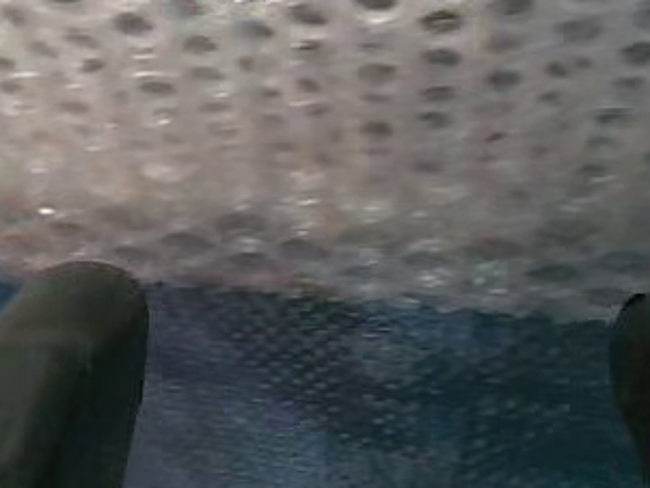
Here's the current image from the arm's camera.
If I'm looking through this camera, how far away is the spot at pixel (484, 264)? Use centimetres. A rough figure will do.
12
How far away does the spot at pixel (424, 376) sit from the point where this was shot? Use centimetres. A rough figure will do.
15
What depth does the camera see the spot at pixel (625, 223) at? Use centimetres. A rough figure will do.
11
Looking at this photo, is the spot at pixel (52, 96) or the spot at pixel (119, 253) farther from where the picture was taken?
spot at pixel (119, 253)
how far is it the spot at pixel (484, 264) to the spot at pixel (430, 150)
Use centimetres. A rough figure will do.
2
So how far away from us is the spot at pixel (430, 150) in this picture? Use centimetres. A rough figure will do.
11
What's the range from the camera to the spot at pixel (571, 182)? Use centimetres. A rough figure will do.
11
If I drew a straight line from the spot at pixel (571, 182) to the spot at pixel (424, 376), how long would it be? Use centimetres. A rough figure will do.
5
